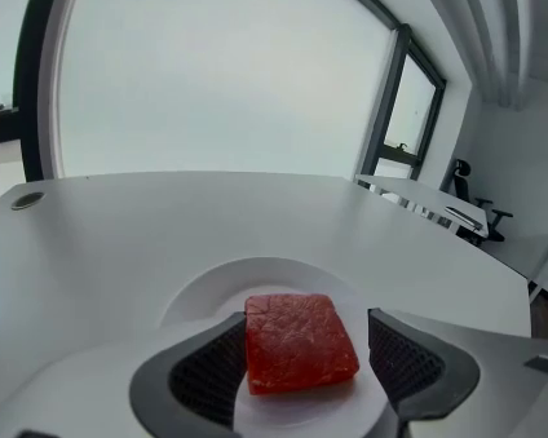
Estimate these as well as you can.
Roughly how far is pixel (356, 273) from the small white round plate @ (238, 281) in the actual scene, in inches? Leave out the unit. 5.9
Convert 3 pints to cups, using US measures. 6 cups
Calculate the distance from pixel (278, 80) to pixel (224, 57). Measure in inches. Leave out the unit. 9.9
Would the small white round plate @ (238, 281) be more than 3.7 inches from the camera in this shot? yes
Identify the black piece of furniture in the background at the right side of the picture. It is an office chair.
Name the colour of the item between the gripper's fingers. Red
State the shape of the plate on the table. Round
